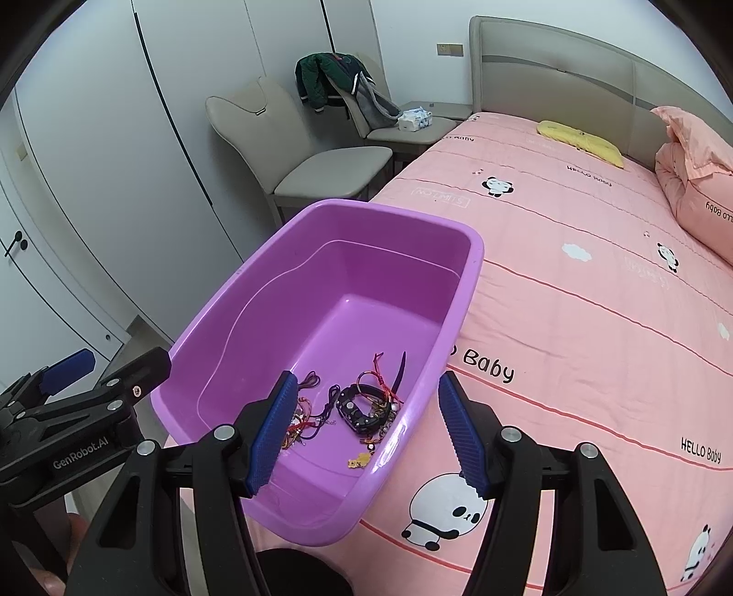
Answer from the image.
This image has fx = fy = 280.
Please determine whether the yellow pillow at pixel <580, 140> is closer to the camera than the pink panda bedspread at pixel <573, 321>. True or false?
false
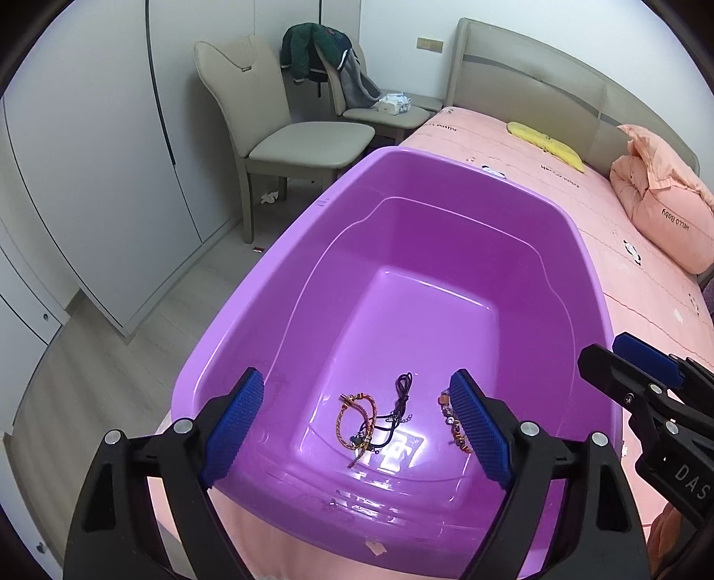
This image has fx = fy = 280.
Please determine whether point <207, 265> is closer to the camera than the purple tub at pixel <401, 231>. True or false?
false
